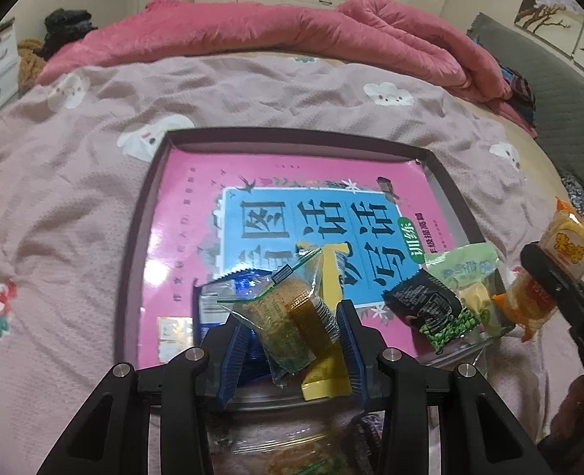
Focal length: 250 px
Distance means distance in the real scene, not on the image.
### Quick check: how far is the point at (147, 118) from the point at (379, 91)? A rough figure will do.
368 millimetres

### Which lies at the greater depth: the point at (298, 142) or the dark-rimmed tray near (137, 221)? (Use "skip" if it's out of view.)
the point at (298, 142)

### How far into the scene is the point at (493, 133), counting from the camera? A rough figure will do.
404 millimetres

### Give a pixel on a pale green packet, and its distance along the optical axis in mm. (Use "skip" if it's out of view.)
(471, 275), 179 millimetres

### Find a black packet and give the pixel. (Use "skip" if it's out of view.)
(426, 304)

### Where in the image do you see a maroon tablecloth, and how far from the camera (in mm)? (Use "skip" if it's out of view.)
skip

